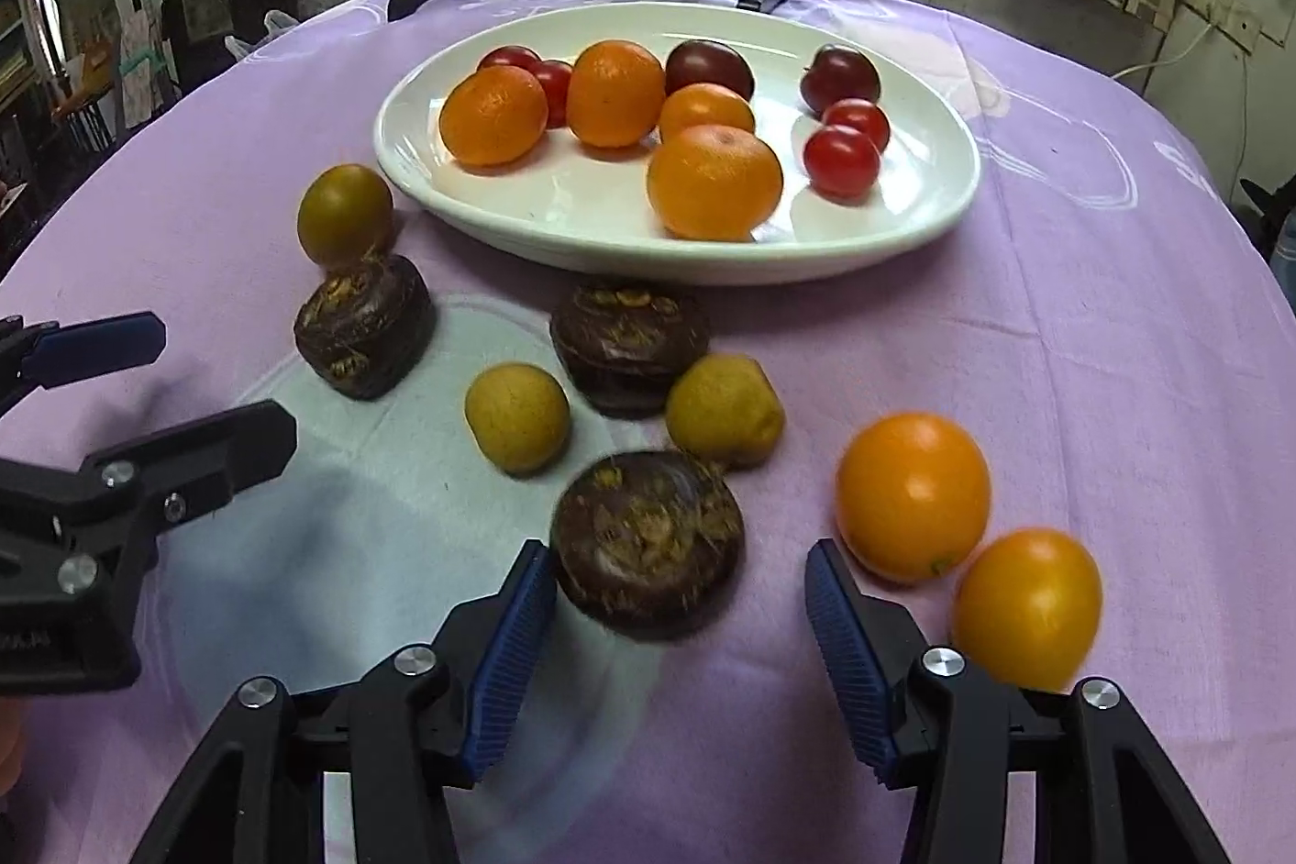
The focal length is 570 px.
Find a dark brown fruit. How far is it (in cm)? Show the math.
Location: (650, 527)
Edges: (550, 543), (742, 543)
Size in pixels = 742 - 550 = 192 px
Physical size ≈ 4.0 cm
Depth = focal length * physical size / size in pixels = 570 * 4.0 / 192 = 11.9 cm
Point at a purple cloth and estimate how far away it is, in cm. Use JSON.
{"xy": [1124, 361], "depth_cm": 17.1}
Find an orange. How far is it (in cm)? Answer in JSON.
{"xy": [910, 478], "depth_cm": 11.0}
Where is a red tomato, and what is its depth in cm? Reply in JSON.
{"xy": [839, 159], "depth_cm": 19.1}
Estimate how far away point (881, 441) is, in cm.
11.7
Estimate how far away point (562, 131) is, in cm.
22.3
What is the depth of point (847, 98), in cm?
22.7
